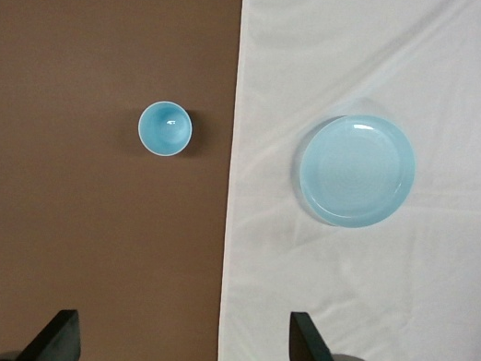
The estimated width of the blue plate located at (357, 161) is 18.8 centimetres.
The blue plate located at (357, 161) is at a depth of 58.4 centimetres.
